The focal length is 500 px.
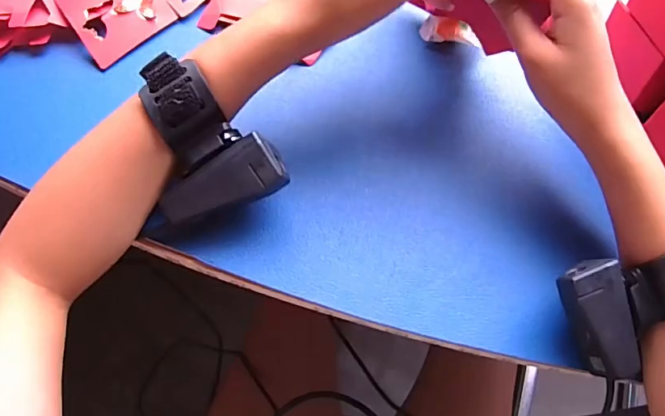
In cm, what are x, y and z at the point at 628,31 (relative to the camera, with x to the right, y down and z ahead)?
(22.2, -13.1, 31.1)

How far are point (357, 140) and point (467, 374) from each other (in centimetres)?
31.2

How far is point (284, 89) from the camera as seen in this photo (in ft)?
1.129

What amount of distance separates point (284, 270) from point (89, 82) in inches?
8.39

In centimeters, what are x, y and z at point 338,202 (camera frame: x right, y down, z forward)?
(0.4, -0.3, 31.0)

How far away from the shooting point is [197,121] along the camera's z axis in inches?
10.05

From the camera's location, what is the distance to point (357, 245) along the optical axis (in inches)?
11.64

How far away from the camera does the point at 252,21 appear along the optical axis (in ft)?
0.810

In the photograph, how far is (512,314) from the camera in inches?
11.02

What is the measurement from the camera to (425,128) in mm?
336

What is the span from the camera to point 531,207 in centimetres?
30.8

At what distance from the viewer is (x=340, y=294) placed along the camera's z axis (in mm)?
284

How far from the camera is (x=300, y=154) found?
323 mm

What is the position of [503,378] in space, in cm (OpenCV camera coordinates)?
(19.9, 20.7, 54.8)
